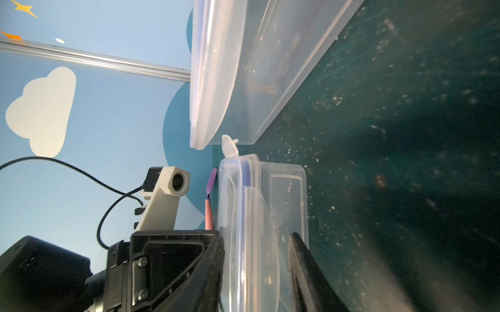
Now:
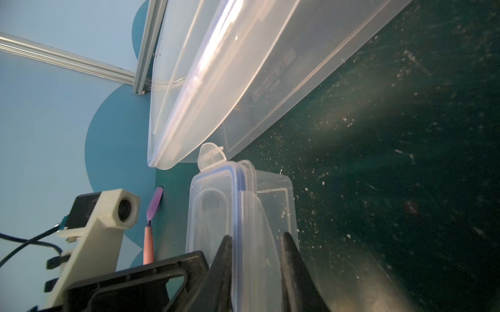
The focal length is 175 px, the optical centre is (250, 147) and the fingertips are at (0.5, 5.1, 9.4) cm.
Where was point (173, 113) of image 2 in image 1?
[196, 106]
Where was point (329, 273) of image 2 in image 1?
[318, 240]
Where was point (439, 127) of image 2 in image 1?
[408, 99]
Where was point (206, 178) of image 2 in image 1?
[227, 165]
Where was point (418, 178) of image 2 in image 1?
[387, 152]
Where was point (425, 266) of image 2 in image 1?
[387, 235]
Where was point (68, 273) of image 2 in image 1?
[142, 221]
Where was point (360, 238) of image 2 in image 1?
[340, 209]
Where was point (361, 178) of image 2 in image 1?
[344, 155]
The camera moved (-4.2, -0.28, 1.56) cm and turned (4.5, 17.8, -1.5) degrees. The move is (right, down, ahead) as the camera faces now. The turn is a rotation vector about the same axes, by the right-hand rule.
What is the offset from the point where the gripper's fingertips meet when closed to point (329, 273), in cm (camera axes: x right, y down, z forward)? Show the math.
Match in image 1: (318, 240)
Lens distortion: small
With the camera's turn undone = (318, 240) rotated by (-4.5, -17.8, 1.5) degrees = (260, 253)
Parallax in x = 260 − 329 = -69 px
Pixels from centre = 260 − 250 = 10 px
Depth = (focal length × move right − pixels from centre × move ahead) / parallax = (175 × (-4.2) − 10 × 1.56) / (-69) = (-735 − 15.6) / (-69) = -750.6 / (-69) = 10.9 cm
Right of the camera ≈ 5.0 cm
Down from the camera ≈ 7.4 cm
From the fingertips = (right, down, depth) − fingertips = (5.0, 7.4, 10.9) − (0.5, 5.1, 9.4) = (4.5, 2.3, 1.5) cm
If I closed now, would that point be between the fingertips? no
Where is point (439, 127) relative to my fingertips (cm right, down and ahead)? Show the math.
Match in image 1: (408, 99)
Lens distortion: small
With the camera's turn undone = (408, 99) rotated by (-4.5, -17.8, 1.5) degrees = (328, 124)
Parallax in x = 328 − 439 = -111 px
Pixels from centre = 328 − 250 = 78 px
Depth = (focal length × move right − pixels from centre × move ahead) / parallax = (175 × (-4.2) − 78 × 1.56) / (-111) = (-735 − 121.68) / (-111) = -856.68 / (-111) = 7.7 cm
Right of the camera = (x − centre x) × depth / focal length = (439 − 250) × 7.7 / 175 = 8.3 cm
Down from the camera = (y − centre y) × depth / focal length = (127 − 147) × 7.7 / 175 = -0.9 cm
From the fingertips = (right, down, depth) − fingertips = (8.3, -0.9, 7.7) − (0.5, 5.1, 9.4) = (7.8, -6.0, -1.7) cm
If I closed now, would that point be between the fingertips? no
